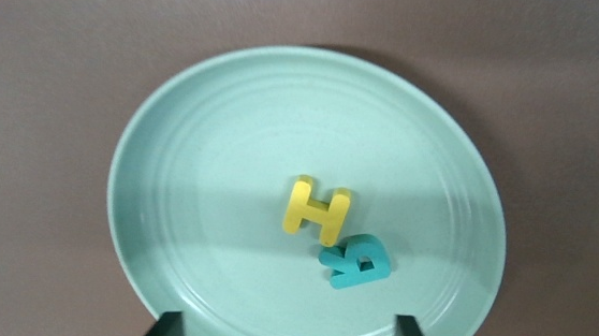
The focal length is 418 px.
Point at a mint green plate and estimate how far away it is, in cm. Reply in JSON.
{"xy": [182, 114], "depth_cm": 20.3}
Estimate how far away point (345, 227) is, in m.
0.22
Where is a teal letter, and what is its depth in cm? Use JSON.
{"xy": [355, 260], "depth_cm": 22.0}
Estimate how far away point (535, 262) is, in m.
0.22
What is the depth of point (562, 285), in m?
0.22
